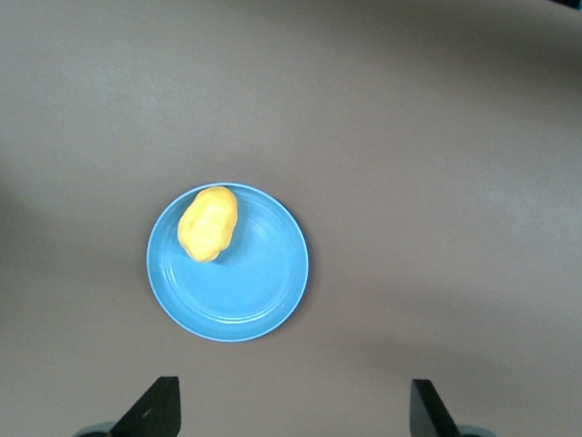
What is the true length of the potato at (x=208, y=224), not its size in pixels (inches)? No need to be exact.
It comes to about 3 in.
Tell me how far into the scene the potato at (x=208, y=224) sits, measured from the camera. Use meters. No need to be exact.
0.44 m or so.
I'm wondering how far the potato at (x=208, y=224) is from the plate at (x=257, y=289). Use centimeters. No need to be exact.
About 11 cm.
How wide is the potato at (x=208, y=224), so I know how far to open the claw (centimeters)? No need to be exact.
Probably around 6 cm.
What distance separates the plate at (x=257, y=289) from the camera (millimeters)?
Roughly 495 mm from the viewpoint.
